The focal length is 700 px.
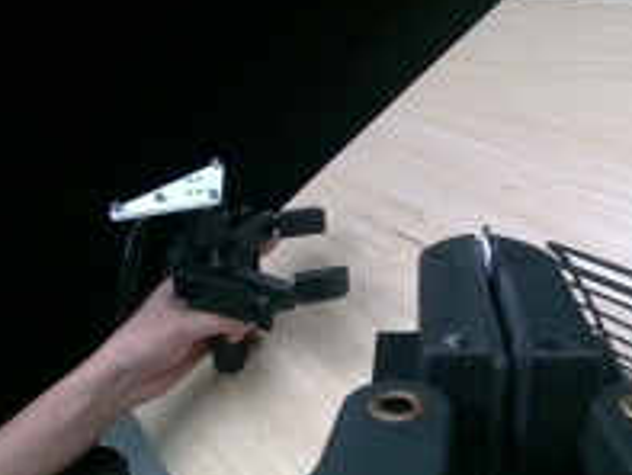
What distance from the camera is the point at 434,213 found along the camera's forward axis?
58.5cm

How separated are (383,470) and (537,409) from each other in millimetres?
23

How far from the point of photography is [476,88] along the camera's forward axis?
26.74 inches

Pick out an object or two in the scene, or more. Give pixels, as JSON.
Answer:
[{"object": "basket", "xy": [627, 293]}]

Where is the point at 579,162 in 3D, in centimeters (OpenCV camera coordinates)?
(20.8, -6.0, 52.9)

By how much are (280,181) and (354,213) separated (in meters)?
0.774

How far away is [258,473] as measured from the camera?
1.626 feet

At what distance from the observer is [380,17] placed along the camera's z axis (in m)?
1.386

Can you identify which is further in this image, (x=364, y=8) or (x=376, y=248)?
(x=364, y=8)

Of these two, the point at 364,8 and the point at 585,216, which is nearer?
the point at 585,216

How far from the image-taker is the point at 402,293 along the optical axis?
21.25 inches

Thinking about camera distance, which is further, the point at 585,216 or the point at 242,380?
the point at 242,380

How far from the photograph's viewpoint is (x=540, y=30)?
2.242 feet

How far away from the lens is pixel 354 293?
56.9 cm

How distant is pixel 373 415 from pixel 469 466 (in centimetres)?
1.8

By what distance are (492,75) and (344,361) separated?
1.098ft

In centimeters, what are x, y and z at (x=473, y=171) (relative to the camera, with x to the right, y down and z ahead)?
(13.7, -5.7, 59.3)

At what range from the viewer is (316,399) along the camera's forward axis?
513 millimetres
